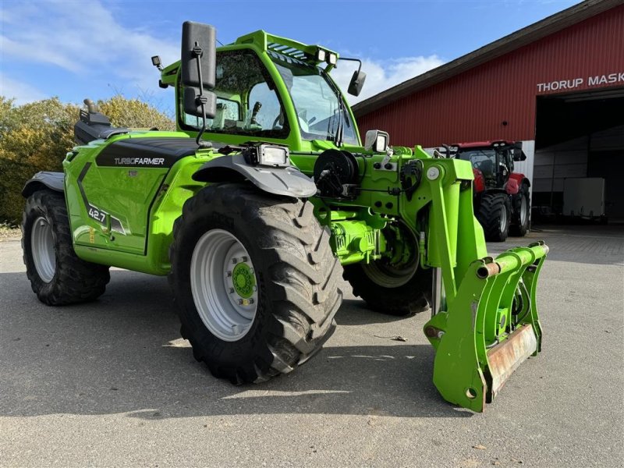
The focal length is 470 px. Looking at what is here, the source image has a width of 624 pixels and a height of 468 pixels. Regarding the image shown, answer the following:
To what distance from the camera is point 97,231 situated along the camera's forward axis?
421 centimetres

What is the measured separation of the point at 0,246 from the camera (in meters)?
10.9

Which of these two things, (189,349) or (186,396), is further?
(189,349)

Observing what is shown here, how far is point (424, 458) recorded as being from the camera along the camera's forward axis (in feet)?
7.32

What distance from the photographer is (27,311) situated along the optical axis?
15.8ft

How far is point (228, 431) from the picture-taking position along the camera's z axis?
246cm

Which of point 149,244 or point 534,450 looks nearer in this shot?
point 534,450

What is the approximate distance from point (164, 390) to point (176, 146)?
188cm

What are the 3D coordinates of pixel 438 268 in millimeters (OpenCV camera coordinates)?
(841, 230, 3094)

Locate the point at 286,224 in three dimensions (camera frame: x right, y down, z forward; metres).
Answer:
(-0.15, -0.06, 2.76)

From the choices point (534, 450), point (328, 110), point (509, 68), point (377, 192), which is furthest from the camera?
point (509, 68)

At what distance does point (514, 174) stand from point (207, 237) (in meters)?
12.8

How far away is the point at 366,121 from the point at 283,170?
55.0 feet

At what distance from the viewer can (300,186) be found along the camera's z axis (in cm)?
290

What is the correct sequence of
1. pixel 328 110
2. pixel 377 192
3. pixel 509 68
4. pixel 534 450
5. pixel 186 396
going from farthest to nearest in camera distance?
pixel 509 68 > pixel 328 110 > pixel 377 192 > pixel 186 396 > pixel 534 450

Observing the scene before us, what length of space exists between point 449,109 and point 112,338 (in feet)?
50.6

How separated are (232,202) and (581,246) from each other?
11.1 m

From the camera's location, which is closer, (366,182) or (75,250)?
(366,182)

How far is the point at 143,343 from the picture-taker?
381 cm

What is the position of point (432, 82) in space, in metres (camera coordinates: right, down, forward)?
(4.35, -5.48, 16.83)

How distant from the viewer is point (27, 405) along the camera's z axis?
2.74 meters

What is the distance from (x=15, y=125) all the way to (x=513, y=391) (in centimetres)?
3804

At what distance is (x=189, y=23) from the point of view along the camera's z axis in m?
2.74
